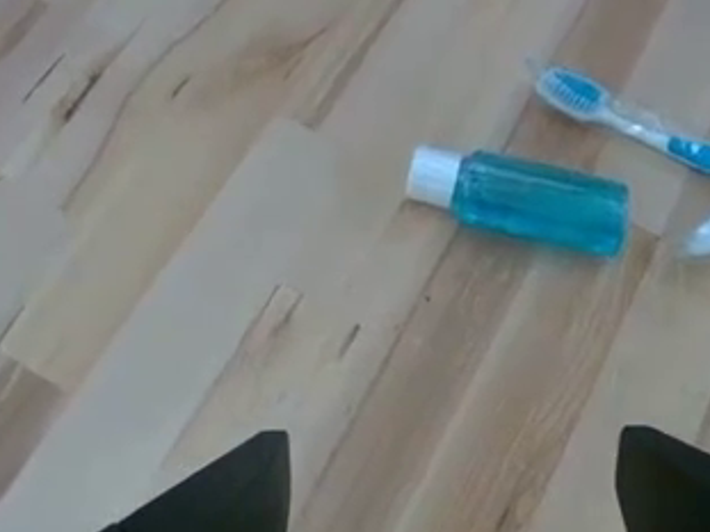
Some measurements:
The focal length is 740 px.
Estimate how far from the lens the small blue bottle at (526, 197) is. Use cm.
30.0 centimetres.
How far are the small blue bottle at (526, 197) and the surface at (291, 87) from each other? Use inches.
4.7 inches.
